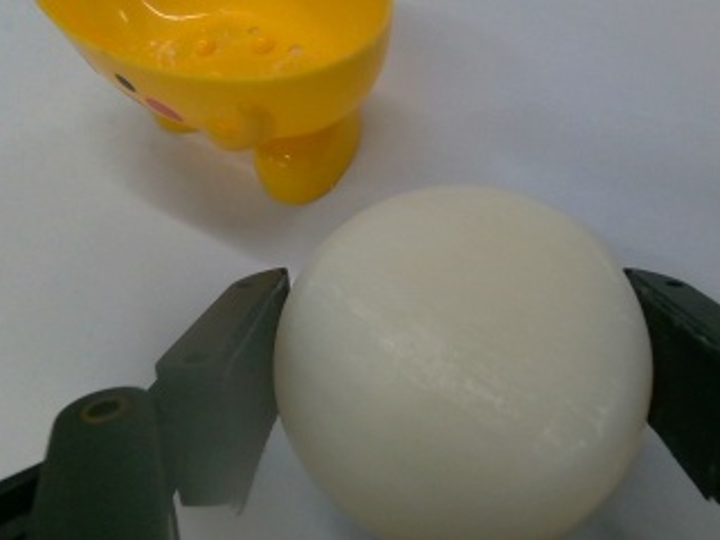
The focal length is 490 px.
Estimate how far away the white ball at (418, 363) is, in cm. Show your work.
Real span ~ 6.1 cm
Endpoints: (277, 363), (649, 363)
Span in the image = 649 - 277 = 372 px
Distance from the camera = focal length * real span / span in the image = 490 * 6.1 / 372 = 8.0 cm
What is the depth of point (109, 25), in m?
0.159
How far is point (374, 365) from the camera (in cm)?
7.3
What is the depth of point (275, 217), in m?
0.161
